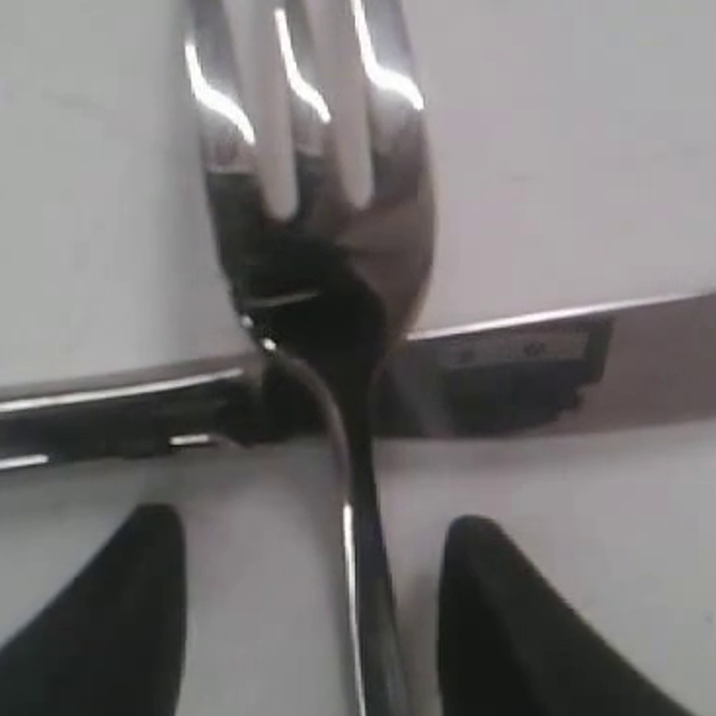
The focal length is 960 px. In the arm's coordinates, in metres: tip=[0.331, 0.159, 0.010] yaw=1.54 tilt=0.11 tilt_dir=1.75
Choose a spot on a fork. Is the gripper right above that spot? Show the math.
Fork: pixel (307, 248)
Where the gripper would land: (314, 618)
Error right in the image ~ -0.001 m
Error up in the image ~ 0.047 m
Image right, in the arm's axes = (cos(yaw), sin(yaw)) = (cos(1.54), sin(1.54)) = (0.031, 1.000)
Image up, in the arm's axes = (-sin(yaw), cos(yaw)) = (-1.000, 0.031)
Move = error right * image right + error up * image up = -0.001 * (0.031, 1.000) + 0.047 * (-1.000, 0.031) = (-0.047, 0.000) m
Target = tip + move = (0.331, 0.159) + (-0.047, 0.000) = (0.284, 0.159) m
Distance to move = sqrt((-0.047)**2 + 0.000**2) = 0.047 m
Lined up (within 0.02 m)? 0.047 >= 0.02, so no
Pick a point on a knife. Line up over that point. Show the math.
Knife: pixel (636, 352)
Where the gripper would land: (314, 618)
Error right in the image ~ 0.040 m
Error up in the image ~ 0.034 m
Image right, in the arm's axes = (cos(yaw), sin(yaw)) = (cos(1.54), sin(1.54)) = (0.031, 1.000)
Image up, in the arm's axes = (-sin(yaw), cos(yaw)) = (-1.000, 0.031)
Move = error right * image right + error up * image up = 0.040 * (0.031, 1.000) + 0.034 * (-1.000, 0.031) = (-0.033, 0.041) m
Target = tip + move = (0.331, 0.159) + (-0.033, 0.041) = (0.298, 0.200) m
Distance to move = sqrt((-0.033)**2 + 0.041**2) = 0.053 m
Lined up to begin with (within 0.02 m)? 0.053 >= 0.02, so no
